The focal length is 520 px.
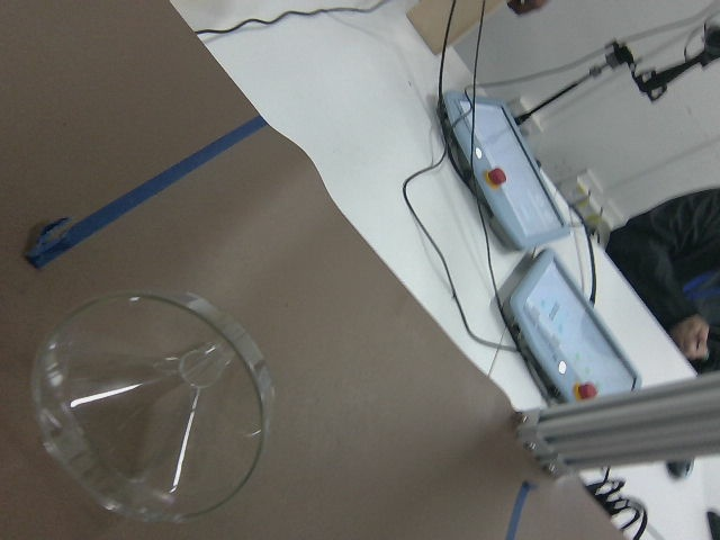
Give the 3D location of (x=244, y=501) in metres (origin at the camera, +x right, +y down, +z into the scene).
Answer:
(-0.066, 0.131, 0.298)

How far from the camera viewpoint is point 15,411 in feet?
0.787

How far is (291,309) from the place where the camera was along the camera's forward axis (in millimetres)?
373

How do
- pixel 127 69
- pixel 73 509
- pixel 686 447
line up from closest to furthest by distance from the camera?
1. pixel 73 509
2. pixel 127 69
3. pixel 686 447

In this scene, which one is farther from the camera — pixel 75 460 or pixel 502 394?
pixel 502 394

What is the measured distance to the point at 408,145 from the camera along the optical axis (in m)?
0.776

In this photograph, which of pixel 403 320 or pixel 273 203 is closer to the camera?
pixel 273 203

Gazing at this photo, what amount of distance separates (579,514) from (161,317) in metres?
0.457

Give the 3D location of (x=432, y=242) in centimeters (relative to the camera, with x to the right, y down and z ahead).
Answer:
(10.0, -4.1, 72.3)

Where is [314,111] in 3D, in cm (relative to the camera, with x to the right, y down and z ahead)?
(-5.7, -19.9, 64.9)

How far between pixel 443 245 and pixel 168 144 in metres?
0.461

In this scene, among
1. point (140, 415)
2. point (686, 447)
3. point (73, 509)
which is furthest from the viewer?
point (686, 447)

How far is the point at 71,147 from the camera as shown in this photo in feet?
0.998

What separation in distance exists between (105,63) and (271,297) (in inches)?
7.40

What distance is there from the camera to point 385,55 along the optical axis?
832mm

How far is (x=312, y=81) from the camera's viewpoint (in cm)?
66.8

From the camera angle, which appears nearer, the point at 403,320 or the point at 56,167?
the point at 56,167

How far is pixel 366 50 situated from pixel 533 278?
0.440 m

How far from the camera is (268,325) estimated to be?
1.160 feet

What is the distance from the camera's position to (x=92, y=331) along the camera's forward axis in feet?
0.906

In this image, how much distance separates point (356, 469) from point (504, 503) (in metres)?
0.171

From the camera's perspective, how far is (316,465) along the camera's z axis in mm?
339

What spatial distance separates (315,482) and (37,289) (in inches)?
7.76
